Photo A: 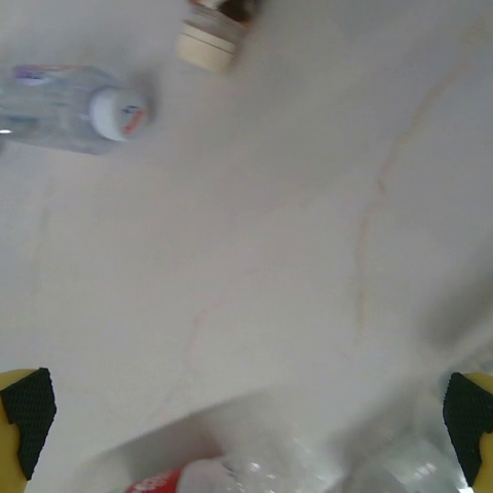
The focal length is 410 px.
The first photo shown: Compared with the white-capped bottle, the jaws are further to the right in the image.
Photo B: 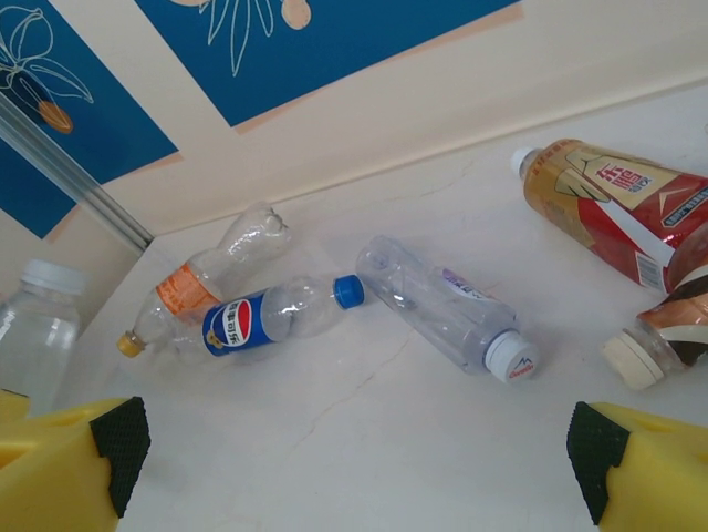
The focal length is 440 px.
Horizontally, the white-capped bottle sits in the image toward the right.
